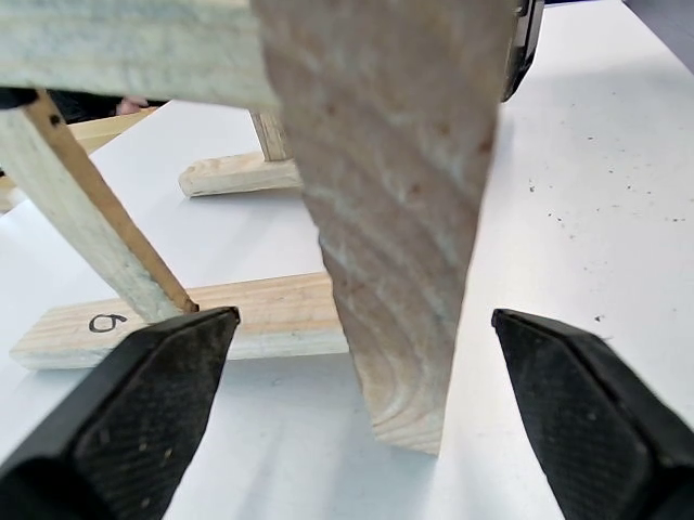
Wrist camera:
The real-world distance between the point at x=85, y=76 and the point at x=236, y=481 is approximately 0.14 meters.
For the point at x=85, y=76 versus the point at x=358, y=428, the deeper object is the point at x=358, y=428.
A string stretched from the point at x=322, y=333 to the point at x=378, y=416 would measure 0.05 meters.
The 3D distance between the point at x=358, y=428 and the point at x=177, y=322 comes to 0.09 meters.
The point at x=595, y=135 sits 0.24 meters from the camera.
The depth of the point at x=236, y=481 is 0.13 meters.
